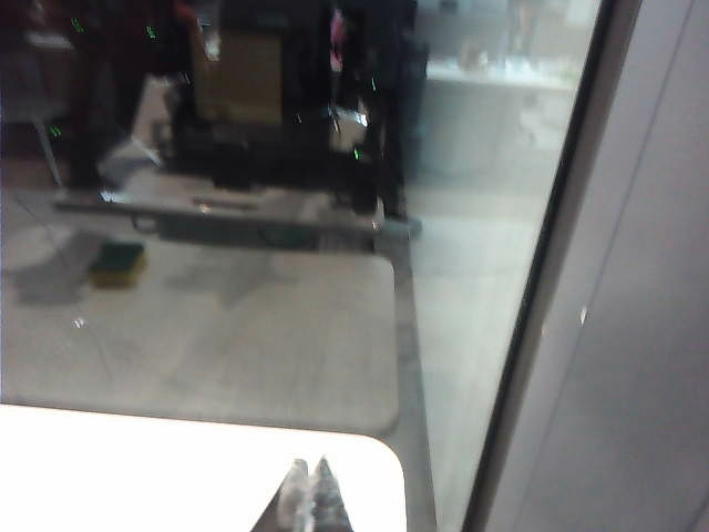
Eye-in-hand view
[request] Of the surface at <494, 388> and the surface at <530, 369>, is the latter farther from the camera?
[reply] No
[request] Which is at a greater distance from the camera, the surface at <150, 474> or the surface at <557, 201>?
[reply] surface at <150, 474>
[request] Find the real distance, not the image one, between the surface at <628, 397> and the white table located at <134, 467>. Give it in cm. A rough figure will do.
[reply] 51
[request] What distance is the white table located at <134, 467> from the camera at? Give it in cm. A rough figure will do.
[reply] 53
[request] Any idea how far the surface at <150, 474> is from the surface at <558, 469>? Give it in cm. A rough figure will do.
[reply] 44
